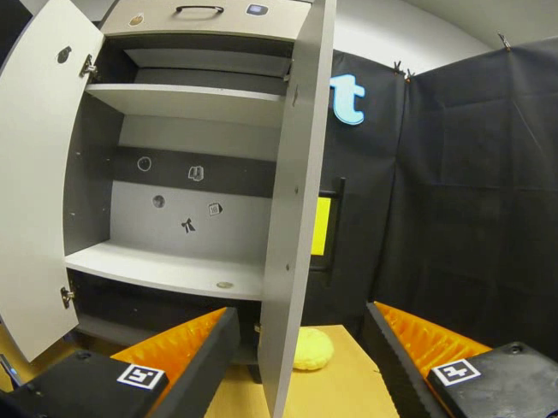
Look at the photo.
[request] camera to the surface at (259, 19) distance pls
a) 141.4 centimetres b) 45.9 centimetres c) 248.1 centimetres d) 80.6 centimetres
[reply] b
[request] Between the surface at (437, 256) and the surface at (400, 7), which is further from where the shot was taken?
a) the surface at (400, 7) b) the surface at (437, 256)
[reply] a
[request] depth of the surface at (459, 153)
a) 12.9 centimetres b) 86.5 centimetres c) 24.3 centimetres d) 45.9 centimetres
[reply] b
[request] which one is more distant the surface at (424, 140) or the surface at (86, 62)
a) the surface at (86, 62) b) the surface at (424, 140)
[reply] b
